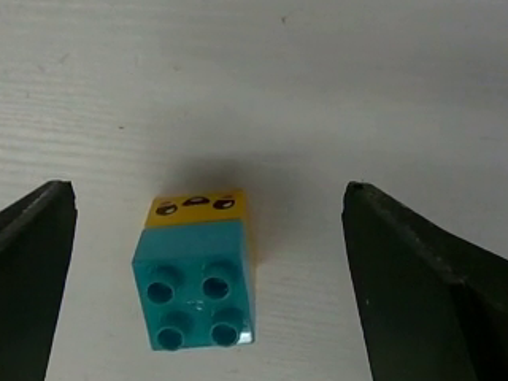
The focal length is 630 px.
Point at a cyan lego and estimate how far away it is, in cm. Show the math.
Location: (191, 269)
Edges: (188, 225), (199, 346)
Apparent size = sqrt((199 - 188)^2 + (346 - 225)^2) = 121 px
Physical size ≈ 3.5 cm
Distance from the camera = focal length * physical size / apparent size = 630 * 3.5 / 121 = 18.2 cm
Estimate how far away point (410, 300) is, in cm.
10.0
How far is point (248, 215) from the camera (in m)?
0.20
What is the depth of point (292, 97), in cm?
19.6
